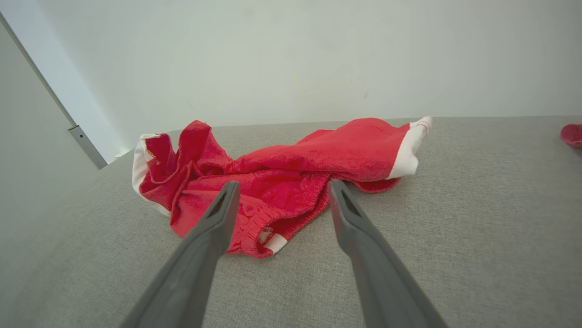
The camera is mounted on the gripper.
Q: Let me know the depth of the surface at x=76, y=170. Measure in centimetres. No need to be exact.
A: 100 centimetres
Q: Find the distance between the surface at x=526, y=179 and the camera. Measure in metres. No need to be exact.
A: 0.21 metres
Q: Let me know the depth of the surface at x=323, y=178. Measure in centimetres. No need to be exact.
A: 22 centimetres
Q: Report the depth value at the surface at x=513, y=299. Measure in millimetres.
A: 140 millimetres
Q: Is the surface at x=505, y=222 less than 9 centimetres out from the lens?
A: No
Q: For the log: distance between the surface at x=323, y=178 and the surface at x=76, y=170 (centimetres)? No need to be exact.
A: 129 centimetres
